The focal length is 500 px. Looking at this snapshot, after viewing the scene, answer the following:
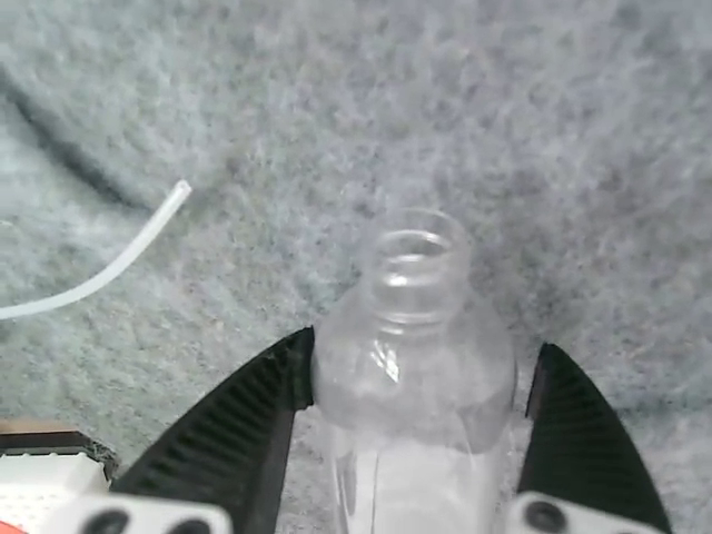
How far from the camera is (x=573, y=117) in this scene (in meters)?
0.087

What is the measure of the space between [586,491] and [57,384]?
0.544 ft

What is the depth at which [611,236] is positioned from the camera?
9.9 centimetres

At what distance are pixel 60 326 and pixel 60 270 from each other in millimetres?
25

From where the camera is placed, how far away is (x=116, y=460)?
0.193m

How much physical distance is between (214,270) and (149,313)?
28mm

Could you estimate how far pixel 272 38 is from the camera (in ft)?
0.293

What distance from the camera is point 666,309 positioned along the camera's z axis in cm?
10.7

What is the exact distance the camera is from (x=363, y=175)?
0.334 feet

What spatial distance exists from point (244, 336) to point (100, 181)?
2.05 inches

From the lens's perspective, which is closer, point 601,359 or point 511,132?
point 511,132

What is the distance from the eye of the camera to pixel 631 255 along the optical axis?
10.1 centimetres

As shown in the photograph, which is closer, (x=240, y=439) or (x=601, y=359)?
(x=240, y=439)

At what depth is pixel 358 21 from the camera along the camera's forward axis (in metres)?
0.085

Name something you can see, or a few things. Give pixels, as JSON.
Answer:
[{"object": "clear bottle", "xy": [413, 367]}]

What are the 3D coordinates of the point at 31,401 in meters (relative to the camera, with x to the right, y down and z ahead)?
(-0.121, 0.048, 0.180)

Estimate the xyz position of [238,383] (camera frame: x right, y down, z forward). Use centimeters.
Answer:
(-2.7, 2.5, 10.7)

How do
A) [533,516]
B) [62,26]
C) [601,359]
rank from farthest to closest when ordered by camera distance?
[601,359], [62,26], [533,516]
